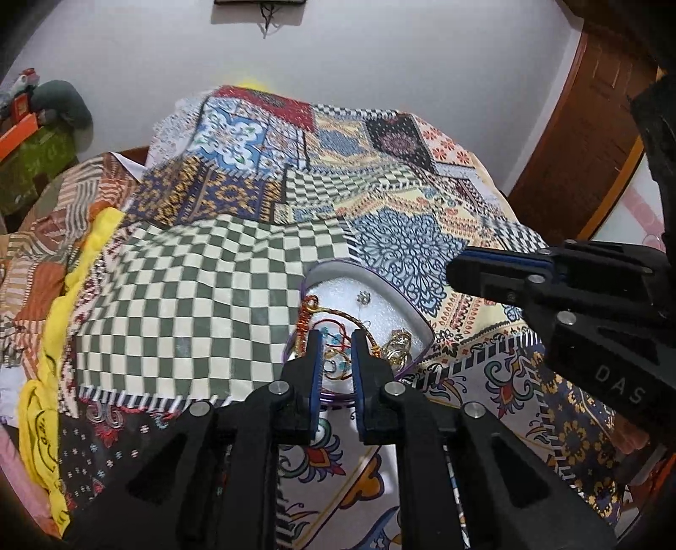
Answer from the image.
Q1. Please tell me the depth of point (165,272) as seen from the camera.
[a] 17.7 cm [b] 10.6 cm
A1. a

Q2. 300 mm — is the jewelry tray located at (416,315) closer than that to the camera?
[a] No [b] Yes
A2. b

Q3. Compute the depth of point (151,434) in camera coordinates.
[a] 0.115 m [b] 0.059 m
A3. a

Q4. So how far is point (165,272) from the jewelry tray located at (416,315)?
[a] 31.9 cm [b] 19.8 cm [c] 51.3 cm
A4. b

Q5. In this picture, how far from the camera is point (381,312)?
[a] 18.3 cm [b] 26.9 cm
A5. a

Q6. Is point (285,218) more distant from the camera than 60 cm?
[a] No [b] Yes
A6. a

